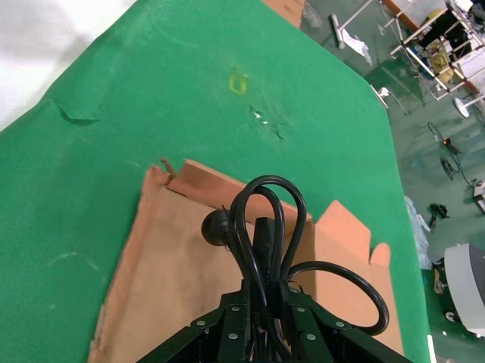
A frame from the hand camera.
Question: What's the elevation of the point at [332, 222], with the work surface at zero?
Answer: ~4.6 cm

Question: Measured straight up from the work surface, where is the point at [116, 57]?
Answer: ~2.5 cm

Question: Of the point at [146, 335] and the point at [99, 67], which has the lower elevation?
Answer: the point at [146, 335]

